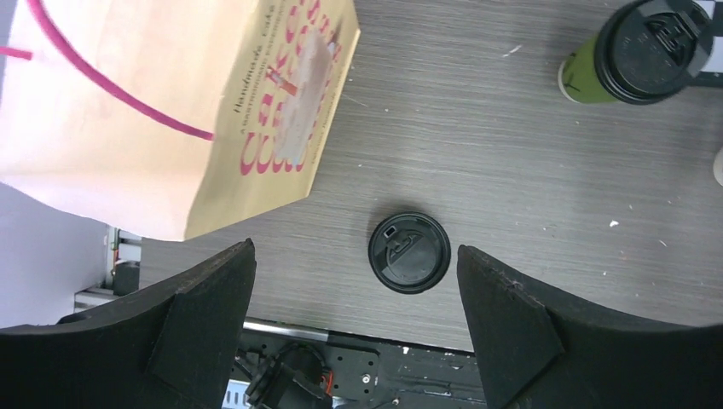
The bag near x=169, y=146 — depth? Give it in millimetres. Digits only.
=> 182
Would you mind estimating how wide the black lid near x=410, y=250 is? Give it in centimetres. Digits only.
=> 9.2
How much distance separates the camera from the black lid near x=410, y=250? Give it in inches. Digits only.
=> 16.8
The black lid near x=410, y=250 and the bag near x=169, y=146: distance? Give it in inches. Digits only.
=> 11.7
